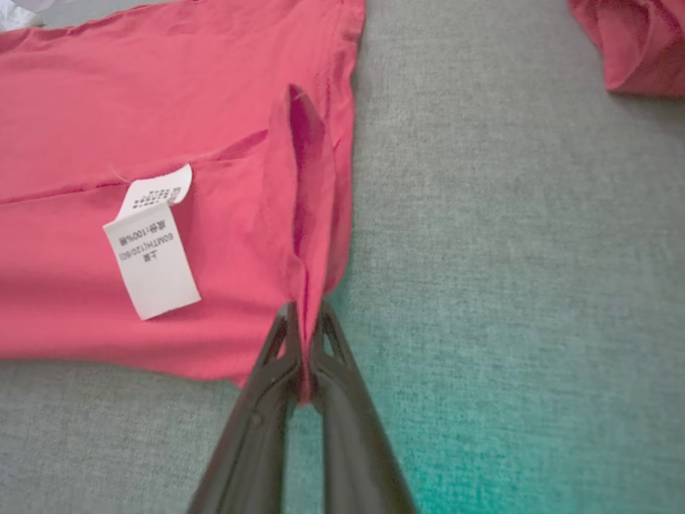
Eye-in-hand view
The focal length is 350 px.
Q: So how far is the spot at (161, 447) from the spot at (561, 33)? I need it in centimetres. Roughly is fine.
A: 24
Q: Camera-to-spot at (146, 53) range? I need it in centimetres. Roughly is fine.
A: 20
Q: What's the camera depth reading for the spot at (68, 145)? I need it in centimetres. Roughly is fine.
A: 16
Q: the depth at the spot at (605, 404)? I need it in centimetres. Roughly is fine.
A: 10
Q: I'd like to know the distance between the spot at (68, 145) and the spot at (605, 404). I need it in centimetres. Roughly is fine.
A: 24
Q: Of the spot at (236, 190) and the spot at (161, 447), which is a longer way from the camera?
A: spot at (236, 190)
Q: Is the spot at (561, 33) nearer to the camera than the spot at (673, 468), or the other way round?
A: spot at (673, 468)
